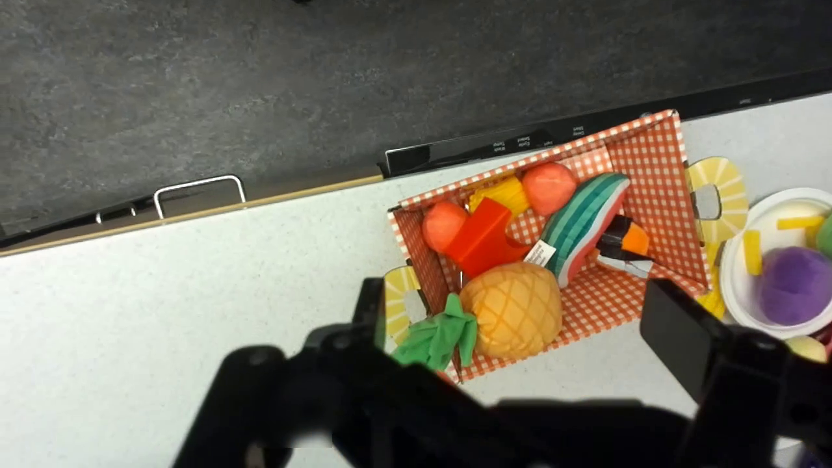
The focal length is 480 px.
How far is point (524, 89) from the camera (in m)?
1.367
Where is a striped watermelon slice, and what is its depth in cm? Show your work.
Pixel: (582, 223)
Endpoints: (559, 210), (599, 235)
Apparent size = √((599 - 559)² + (235 - 210)²) = 47 px
Real size ≈ 4.6 cm
Depth = focal length × real size / apparent size = 480 × 4.6 / 47 = 47.0 cm
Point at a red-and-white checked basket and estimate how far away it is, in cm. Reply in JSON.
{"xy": [659, 175], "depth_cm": 45.3}
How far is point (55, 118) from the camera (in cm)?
124.6
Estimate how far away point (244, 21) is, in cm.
124.4
